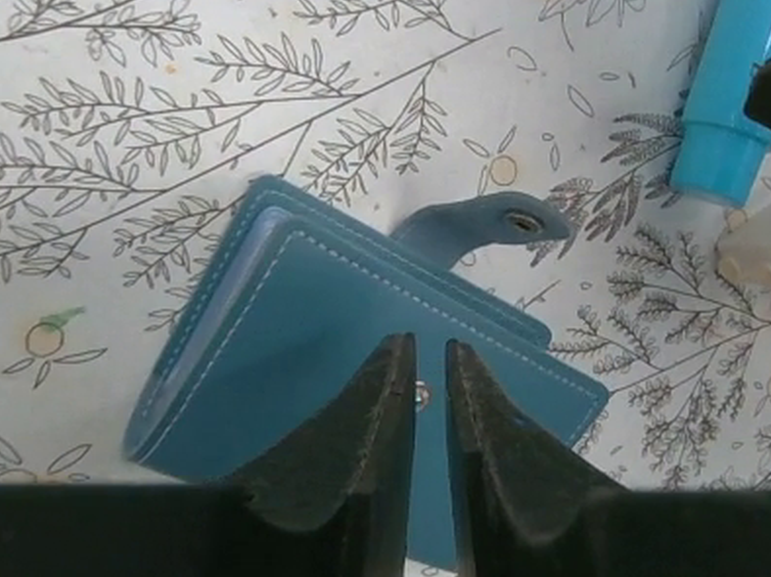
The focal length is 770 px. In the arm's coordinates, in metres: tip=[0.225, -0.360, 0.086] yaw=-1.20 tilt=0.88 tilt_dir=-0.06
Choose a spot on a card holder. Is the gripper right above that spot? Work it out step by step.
Card holder: at (306, 286)
Where the gripper would land: (366, 328)
Offset right in the picture ≈ -0.014 m
Offset up in the picture ≈ 0.011 m
Picture right, in the arm's axes = (cos(yaw), sin(yaw)) = (cos(-1.20), sin(-1.20)) = (0.362, -0.932)
Picture up, in the arm's axes = (-sin(yaw), cos(yaw)) = (0.932, 0.362)
Move = offset right × picture right + offset up × picture up = -0.014 × (0.362, -0.932) + 0.011 × (0.932, 0.362) = (0.005, 0.017) m
Target = tip + move = (0.225, -0.360) + (0.005, 0.017) = (0.230, -0.343) m
Length of the move = √(0.005² + 0.017²) = 0.018 m
Lined up (within 0.02 m)? 0.018 < 0.02, so yes
